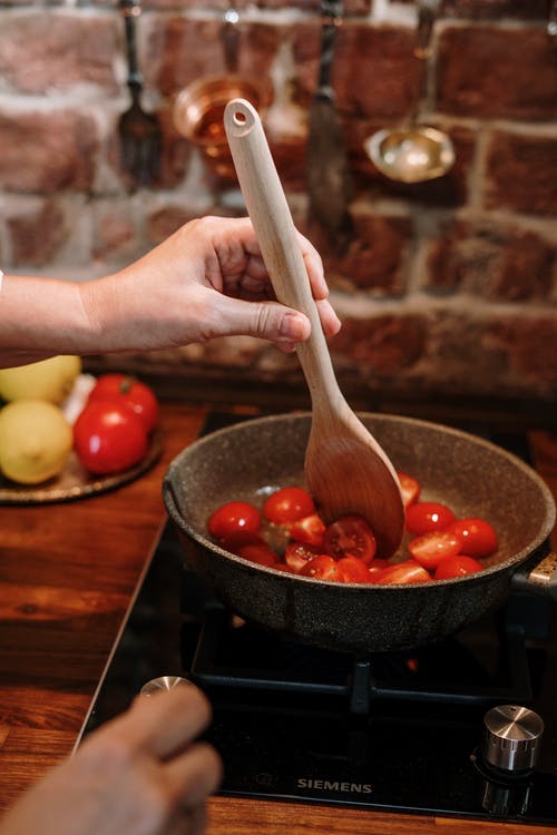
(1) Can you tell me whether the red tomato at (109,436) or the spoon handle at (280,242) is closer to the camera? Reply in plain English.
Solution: The closer one is the spoon handle.
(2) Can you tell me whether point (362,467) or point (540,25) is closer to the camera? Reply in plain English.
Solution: The closer one is point (362,467).
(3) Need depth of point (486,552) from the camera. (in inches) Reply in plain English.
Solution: Roughly 40.1in from the viewpoint.
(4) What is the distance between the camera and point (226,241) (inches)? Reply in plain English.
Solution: Roughly 39.2in.
